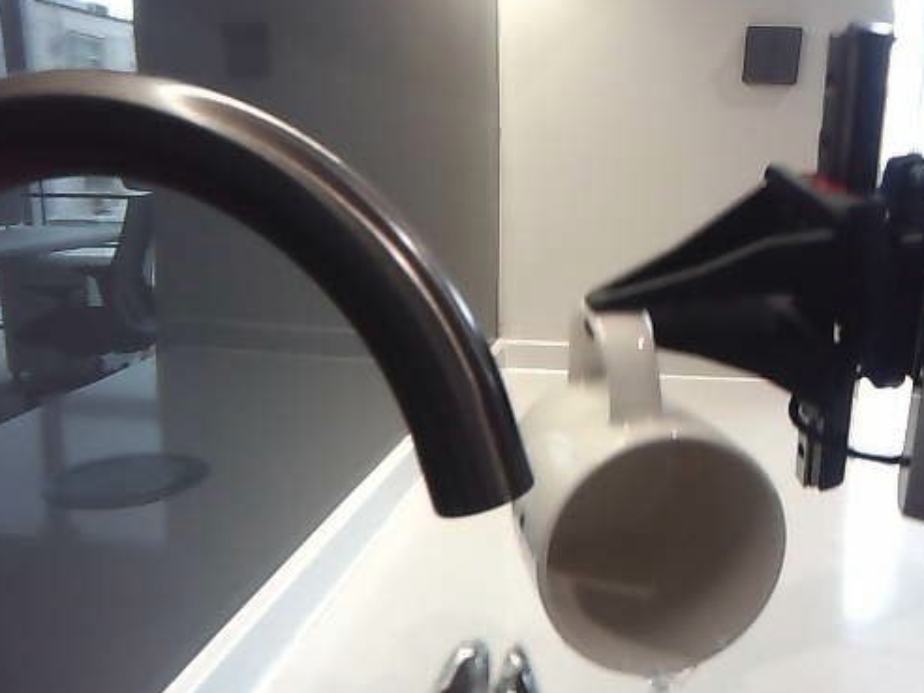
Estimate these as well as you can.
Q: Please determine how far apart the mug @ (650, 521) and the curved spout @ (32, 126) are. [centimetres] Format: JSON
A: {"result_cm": 22.8}
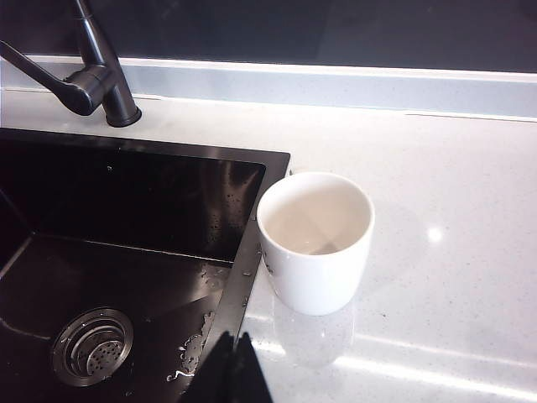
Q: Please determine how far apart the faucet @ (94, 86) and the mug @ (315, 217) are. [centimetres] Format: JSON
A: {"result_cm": 31.9}
